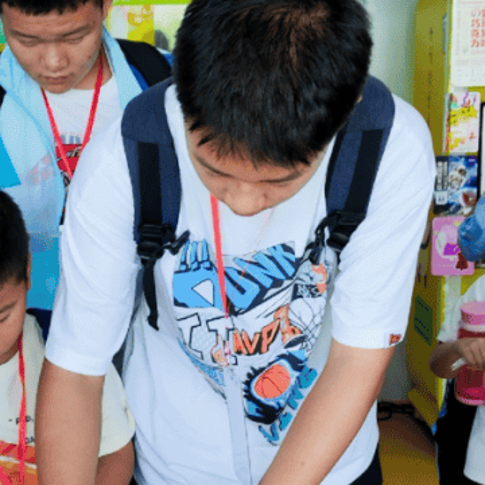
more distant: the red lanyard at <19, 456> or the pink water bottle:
pink water bottle
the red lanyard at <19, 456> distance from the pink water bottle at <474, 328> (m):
0.97
